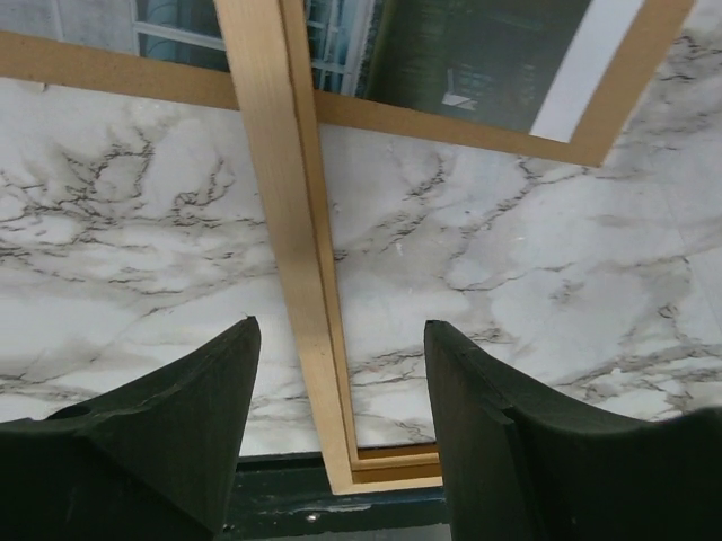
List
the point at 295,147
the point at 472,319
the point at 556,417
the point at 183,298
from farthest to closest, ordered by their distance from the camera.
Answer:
1. the point at 472,319
2. the point at 183,298
3. the point at 295,147
4. the point at 556,417

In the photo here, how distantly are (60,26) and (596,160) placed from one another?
0.574 ft

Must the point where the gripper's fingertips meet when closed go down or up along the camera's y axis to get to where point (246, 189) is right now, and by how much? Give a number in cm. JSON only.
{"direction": "up", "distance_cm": 5.1}

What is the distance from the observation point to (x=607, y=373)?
0.259 m

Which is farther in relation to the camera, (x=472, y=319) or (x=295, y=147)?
(x=472, y=319)

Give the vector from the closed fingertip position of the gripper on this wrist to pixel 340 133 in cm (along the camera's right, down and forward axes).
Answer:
(-0.2, -6.7, 0.2)

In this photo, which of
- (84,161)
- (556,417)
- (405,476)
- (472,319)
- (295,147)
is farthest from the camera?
(405,476)

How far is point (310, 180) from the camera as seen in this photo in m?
0.146

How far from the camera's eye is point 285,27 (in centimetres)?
11.5

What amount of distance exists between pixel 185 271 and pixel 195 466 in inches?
4.54

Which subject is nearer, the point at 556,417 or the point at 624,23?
the point at 556,417

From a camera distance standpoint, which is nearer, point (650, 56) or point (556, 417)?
point (556, 417)

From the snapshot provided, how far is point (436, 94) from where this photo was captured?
14.0 centimetres

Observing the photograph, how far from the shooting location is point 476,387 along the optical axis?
9.0cm

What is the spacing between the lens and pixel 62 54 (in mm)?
125

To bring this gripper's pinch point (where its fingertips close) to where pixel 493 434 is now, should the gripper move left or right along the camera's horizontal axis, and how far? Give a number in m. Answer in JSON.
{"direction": "right", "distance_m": 0.029}

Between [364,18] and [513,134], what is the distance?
62 millimetres

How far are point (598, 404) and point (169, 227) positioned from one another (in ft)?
0.889

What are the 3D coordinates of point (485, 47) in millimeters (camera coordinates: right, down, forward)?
(37, -69, 132)

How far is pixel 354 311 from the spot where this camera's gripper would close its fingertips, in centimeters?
6.1

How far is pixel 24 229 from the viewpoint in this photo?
0.553 feet

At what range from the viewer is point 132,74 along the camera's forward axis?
13.0cm

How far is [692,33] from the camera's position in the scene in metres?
0.136

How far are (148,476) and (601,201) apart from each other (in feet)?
0.587

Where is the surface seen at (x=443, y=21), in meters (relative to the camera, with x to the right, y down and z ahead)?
(0.023, -0.073, 0.126)

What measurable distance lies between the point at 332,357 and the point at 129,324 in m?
0.098

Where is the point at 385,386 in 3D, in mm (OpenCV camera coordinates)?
(12, 63, 252)
